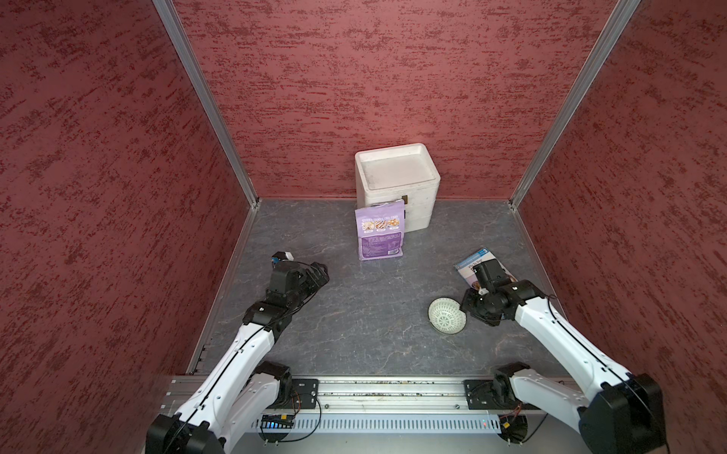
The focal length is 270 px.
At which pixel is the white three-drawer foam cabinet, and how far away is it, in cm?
(411, 174), 98.9 cm
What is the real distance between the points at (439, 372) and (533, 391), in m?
0.269
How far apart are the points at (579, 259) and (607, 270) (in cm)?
12.0
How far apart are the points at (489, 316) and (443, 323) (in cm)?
21.0
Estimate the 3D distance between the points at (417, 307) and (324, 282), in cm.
35.8
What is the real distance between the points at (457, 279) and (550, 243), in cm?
39.0
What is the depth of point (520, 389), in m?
0.618
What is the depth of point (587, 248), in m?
0.857
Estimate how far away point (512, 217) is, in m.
1.205
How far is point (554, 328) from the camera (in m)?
0.497
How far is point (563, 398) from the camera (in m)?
0.511
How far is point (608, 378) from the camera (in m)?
0.418
